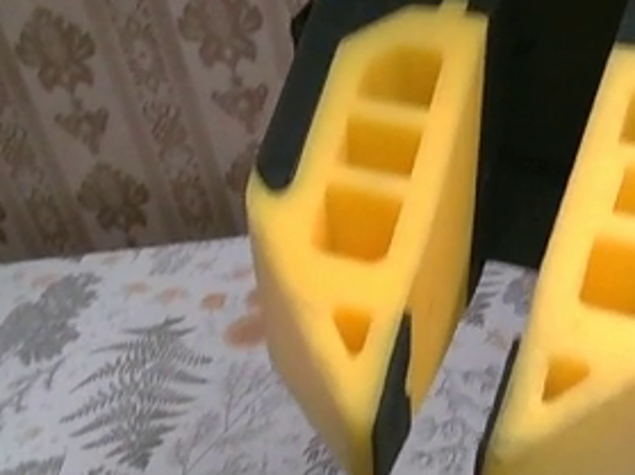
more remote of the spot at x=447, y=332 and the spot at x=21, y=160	The spot at x=21, y=160
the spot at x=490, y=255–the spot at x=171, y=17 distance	59.4 cm
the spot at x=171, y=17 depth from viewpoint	72.2 cm
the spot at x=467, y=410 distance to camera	50.6 cm
